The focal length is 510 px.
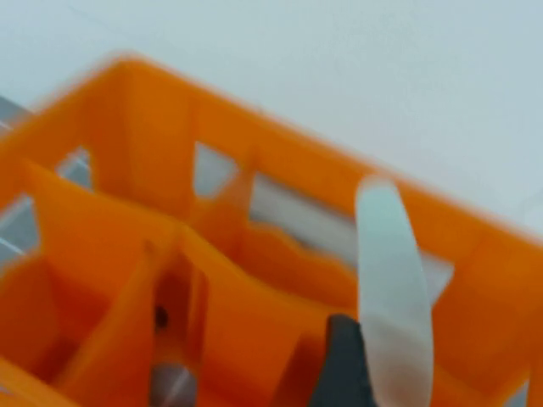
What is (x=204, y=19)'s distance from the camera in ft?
0.931

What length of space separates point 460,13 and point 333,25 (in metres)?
0.060

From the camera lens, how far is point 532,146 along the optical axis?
27.0cm

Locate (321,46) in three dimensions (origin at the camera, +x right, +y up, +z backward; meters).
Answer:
(0.027, 0.089, -0.271)

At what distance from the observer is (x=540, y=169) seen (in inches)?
10.91

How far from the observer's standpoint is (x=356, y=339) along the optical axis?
0.101 metres

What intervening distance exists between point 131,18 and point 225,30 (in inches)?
2.32

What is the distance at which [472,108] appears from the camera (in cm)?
27.0

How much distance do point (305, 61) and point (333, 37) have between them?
0.067 ft

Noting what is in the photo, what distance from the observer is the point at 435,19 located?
0.808 ft

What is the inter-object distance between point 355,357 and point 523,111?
8.46 inches

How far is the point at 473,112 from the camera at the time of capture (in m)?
0.271

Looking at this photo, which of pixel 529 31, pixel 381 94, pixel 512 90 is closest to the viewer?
pixel 529 31

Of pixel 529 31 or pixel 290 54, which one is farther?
pixel 290 54

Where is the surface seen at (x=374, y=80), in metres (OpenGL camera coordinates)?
(0.056, 0.072, -0.275)

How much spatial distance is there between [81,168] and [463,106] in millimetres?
253

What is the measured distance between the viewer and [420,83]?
270 millimetres

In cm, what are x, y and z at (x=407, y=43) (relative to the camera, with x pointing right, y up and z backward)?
(6.9, 8.6, -25.8)

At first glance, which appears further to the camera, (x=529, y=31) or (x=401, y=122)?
(x=401, y=122)

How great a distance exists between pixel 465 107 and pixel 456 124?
1.1 centimetres

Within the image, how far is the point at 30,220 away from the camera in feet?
1.067

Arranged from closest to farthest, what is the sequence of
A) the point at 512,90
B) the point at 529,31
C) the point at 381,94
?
the point at 529,31, the point at 512,90, the point at 381,94

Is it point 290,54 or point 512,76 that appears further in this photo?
point 290,54
